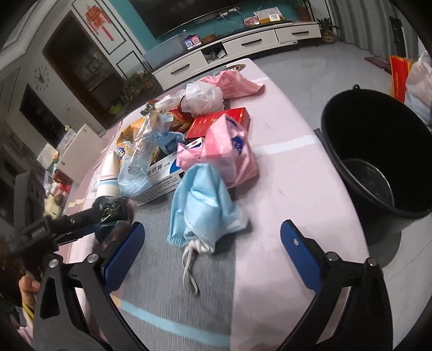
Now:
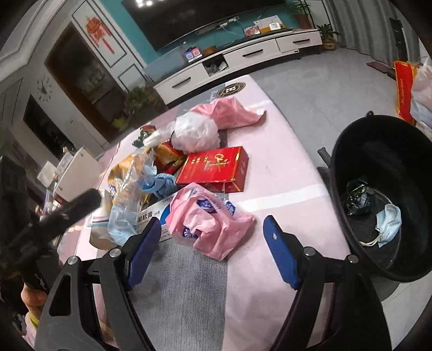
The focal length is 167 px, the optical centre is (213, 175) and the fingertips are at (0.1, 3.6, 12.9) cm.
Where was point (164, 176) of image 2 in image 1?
[174, 133]
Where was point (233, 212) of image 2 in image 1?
[239, 150]
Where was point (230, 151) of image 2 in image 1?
[234, 111]
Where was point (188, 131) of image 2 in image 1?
[197, 94]
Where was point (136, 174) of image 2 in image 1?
[151, 126]
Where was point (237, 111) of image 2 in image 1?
[239, 82]
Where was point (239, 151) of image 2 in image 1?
[242, 111]
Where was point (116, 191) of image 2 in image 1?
[125, 152]
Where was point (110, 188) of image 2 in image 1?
[119, 150]
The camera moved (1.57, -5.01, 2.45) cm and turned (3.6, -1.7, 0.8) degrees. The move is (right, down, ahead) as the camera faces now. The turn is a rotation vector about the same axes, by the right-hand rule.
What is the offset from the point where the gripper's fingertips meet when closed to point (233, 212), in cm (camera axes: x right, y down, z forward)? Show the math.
Match in image 1: (239, 150)
Lens distortion: small
Corrected for the turn = (239, 150) rotated by (-3.6, 1.7, -0.8) degrees = (244, 160)
Shift in y = 160 - 212 = -52 px
Pixels from centre = 160 - 175 = -15 px
Depth = (focal length · move down - pixels from centre · move ahead) / shift = (167 · (-5.01) - (-15) · 2.45) / (-52) = (-836.67 - (-36.75)) / (-52) = -799.92 / (-52) = 15.4 cm
Right of the camera = (x - centre x) · depth / focal length = (233 - 213) · 15.4 / 167 = 1.8 cm
Down from the camera = (y - centre y) · depth / focal length = (212 - 175) · 15.4 / 167 = 3.4 cm
From the fingertips = (right, down, depth) - fingertips = (1.8, 3.4, 15.4) - (0.1, 3.6, 12.9) = (1.7, -0.2, 2.5) cm
Would closing now pinch that exact spot? no
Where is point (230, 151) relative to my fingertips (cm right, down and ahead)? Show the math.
Match in image 1: (234, 111)
Lens distortion: too large to triangulate
Estimated depth ≈ 21.7 cm
Right of the camera ≈ 2.1 cm
Down from the camera ≈ -3.3 cm
From the fingertips = (right, down, depth) - fingertips = (2.1, -3.3, 21.7) - (0.1, 3.6, 12.9) = (2.0, -6.9, 8.8) cm
Would closing now pinch that exact spot? no
